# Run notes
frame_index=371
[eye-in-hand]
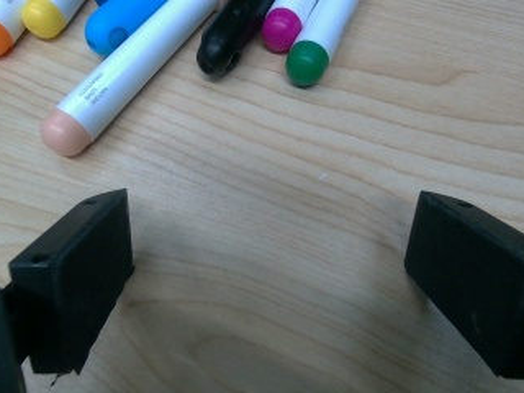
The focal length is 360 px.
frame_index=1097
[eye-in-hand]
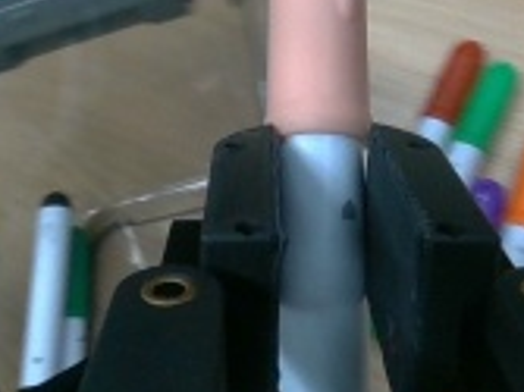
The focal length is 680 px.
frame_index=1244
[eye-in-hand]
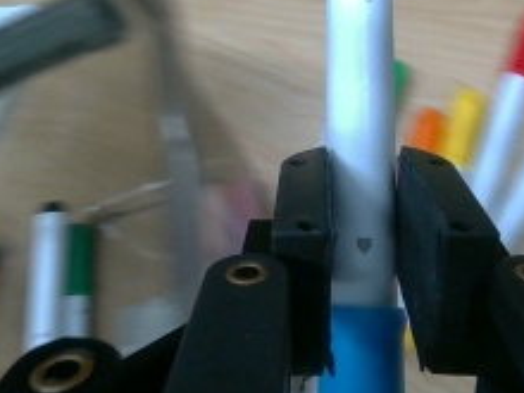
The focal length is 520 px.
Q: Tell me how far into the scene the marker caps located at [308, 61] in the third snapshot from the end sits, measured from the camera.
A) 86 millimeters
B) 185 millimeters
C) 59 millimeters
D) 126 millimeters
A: D
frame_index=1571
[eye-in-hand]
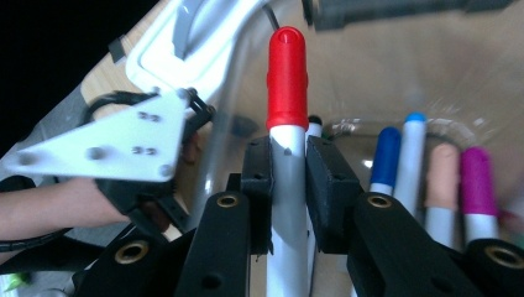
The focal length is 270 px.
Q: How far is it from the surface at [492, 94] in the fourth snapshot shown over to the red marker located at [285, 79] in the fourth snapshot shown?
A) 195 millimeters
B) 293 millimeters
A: A
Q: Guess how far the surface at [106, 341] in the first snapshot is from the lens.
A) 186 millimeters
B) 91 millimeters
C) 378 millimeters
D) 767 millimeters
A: B
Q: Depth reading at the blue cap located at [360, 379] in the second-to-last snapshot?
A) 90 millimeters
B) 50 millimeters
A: A
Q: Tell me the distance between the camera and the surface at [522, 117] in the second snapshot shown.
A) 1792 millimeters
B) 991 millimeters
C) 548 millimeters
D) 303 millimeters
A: D
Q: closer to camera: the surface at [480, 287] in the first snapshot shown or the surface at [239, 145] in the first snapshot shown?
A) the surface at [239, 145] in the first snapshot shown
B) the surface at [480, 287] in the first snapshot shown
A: B
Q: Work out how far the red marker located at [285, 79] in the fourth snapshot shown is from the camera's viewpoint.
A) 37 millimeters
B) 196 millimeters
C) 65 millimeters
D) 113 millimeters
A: D
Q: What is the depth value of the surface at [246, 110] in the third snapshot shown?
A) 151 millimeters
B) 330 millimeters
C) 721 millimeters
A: B
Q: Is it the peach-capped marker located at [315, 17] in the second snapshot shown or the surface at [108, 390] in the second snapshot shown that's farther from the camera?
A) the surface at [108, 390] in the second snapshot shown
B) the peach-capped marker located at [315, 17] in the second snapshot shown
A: B
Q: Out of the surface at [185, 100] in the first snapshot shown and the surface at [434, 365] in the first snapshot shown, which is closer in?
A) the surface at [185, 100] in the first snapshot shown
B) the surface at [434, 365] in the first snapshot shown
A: B
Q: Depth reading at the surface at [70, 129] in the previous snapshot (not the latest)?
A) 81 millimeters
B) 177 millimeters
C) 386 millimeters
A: C
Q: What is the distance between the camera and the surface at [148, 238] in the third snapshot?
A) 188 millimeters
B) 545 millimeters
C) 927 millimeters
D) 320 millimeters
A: D
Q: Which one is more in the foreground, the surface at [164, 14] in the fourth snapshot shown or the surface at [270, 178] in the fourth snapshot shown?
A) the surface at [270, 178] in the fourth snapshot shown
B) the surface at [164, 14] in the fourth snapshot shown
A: A
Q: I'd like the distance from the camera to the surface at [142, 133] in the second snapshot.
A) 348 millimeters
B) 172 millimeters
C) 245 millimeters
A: A
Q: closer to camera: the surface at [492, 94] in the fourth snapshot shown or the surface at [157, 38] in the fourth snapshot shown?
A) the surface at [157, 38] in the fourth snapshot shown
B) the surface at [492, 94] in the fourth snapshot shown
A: B
